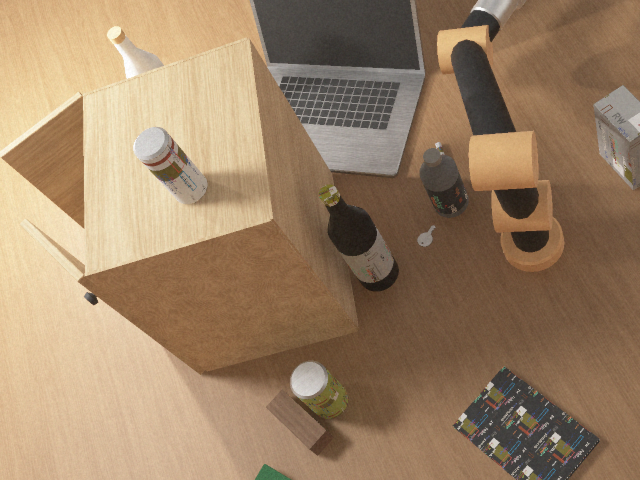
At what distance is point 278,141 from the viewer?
1471 mm

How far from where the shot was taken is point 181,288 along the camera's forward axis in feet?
4.72

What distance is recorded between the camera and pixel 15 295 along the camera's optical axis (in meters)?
1.96

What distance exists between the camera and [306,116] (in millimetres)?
1907

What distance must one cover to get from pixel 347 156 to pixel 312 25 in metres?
0.28

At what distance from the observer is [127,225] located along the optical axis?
4.546ft

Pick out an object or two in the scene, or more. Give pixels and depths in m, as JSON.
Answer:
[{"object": "bottle", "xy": [359, 242], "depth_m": 1.530}, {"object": "block", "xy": [299, 422], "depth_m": 1.577}]

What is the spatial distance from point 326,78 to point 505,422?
0.82 m

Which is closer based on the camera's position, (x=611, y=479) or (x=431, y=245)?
(x=611, y=479)

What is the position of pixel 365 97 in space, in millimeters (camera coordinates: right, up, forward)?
(92, 287, 1880)

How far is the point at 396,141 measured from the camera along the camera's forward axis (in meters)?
1.81

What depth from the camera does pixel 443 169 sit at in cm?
159.9

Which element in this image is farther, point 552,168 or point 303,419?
point 552,168

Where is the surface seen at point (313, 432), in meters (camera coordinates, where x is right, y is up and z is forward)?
(-0.011, -0.322, 1.561)

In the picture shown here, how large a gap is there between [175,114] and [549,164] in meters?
0.69

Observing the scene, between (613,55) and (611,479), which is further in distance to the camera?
(613,55)

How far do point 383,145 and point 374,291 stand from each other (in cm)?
30.4

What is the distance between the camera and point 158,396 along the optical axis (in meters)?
1.74
